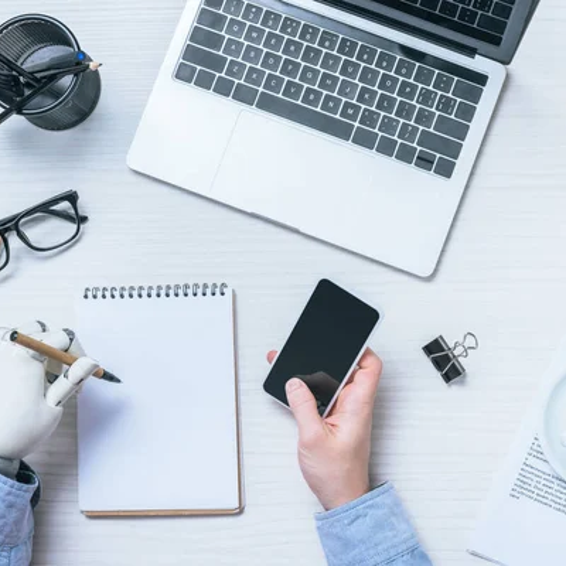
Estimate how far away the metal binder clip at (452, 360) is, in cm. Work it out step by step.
Opposite edges: (433, 367), (476, 337)
Real span ~ 6.0 cm
Apparent span = sqrt((476 - 433)**2 + (367 - 337)**2) = 52 px
Focal length ~ 750 px
Depth = focal length * real span / apparent span = 750 * 6.0 / 52 = 86.5 cm
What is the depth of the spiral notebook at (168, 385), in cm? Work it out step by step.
Opposite edges: (158, 284), (158, 516)
Real span ~ 26.9 cm
Apparent span = 516 - 284 = 232 px
Depth = focal length * real span / apparent span = 750 * 26.9 / 232 = 87.0 cm
